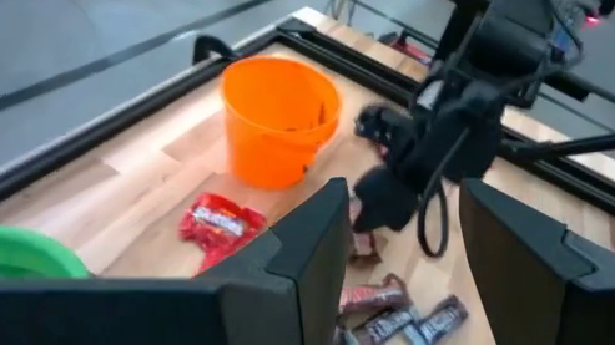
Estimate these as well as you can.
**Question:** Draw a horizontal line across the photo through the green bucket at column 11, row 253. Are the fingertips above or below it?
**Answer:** Above.

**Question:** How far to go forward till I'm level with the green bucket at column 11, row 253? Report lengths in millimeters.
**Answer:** 122 millimeters.

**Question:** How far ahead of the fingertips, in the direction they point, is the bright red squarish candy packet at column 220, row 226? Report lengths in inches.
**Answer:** 11.0 inches.

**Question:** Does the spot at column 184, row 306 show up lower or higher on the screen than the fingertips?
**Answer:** Lower.

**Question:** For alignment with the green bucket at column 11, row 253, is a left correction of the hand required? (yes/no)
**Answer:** Yes.

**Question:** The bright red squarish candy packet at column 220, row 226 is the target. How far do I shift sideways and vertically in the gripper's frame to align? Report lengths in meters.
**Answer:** Left: 0.175 meters / down: 0.200 meters.

